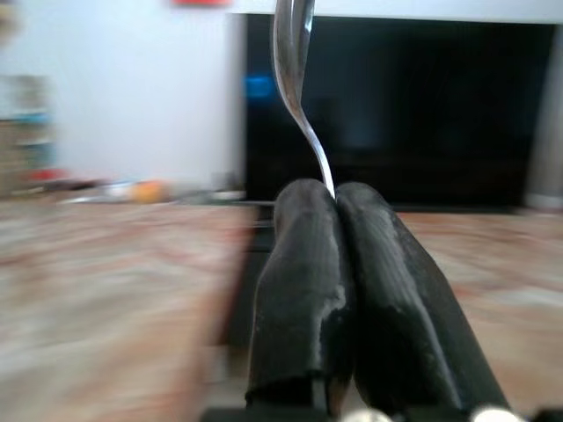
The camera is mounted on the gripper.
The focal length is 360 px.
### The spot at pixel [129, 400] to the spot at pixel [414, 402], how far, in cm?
I'd say 24.5 cm.

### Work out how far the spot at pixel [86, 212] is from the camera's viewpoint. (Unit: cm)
Around 80.2 cm.

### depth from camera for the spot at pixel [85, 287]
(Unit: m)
I'd say 0.403 m.

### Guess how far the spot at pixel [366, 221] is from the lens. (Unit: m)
0.072 m from the camera.

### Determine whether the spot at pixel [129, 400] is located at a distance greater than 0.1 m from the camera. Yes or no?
Yes

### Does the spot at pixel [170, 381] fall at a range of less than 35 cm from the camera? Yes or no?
Yes

